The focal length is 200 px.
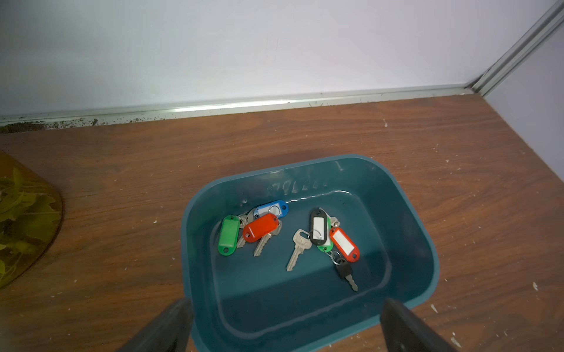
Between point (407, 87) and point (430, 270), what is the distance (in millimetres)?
415

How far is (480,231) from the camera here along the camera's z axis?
0.308m

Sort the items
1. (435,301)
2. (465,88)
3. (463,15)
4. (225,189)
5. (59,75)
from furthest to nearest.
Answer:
(465,88), (463,15), (59,75), (435,301), (225,189)

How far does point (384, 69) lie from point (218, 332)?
19.54 inches

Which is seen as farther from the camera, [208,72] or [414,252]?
[208,72]

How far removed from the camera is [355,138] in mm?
366

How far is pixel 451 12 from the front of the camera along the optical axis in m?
0.333

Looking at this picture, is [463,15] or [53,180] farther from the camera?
[463,15]

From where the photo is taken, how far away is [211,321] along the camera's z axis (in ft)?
0.643

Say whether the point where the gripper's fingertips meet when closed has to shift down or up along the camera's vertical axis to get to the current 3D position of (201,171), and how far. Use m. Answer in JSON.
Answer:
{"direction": "up", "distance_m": 0.076}

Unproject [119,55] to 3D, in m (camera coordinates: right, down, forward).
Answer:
(-0.228, -0.176, 0.277)

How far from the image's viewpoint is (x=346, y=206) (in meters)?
0.288

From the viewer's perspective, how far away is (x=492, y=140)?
1.378ft

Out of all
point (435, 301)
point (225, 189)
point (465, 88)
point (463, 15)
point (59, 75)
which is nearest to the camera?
point (225, 189)

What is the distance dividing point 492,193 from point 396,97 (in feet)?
0.806

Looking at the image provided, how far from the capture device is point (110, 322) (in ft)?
0.659

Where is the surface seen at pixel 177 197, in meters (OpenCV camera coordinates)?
(-0.144, 0.010, 0.271)

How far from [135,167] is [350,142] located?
1.140ft

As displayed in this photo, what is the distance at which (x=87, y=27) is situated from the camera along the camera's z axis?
0.802 ft

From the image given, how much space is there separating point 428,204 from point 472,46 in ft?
1.117

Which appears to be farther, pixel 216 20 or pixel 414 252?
pixel 216 20

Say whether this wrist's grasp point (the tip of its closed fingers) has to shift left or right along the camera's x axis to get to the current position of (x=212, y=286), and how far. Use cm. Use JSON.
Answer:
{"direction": "left", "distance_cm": 7.8}

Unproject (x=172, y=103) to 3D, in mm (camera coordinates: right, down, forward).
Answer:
(-195, -144, 350)

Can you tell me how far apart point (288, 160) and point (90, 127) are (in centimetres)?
31.1

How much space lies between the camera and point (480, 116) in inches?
17.87

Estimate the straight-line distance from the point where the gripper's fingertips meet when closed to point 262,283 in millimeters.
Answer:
147

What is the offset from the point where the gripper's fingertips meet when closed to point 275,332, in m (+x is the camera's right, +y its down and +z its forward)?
(-0.007, 0.092, 0.116)
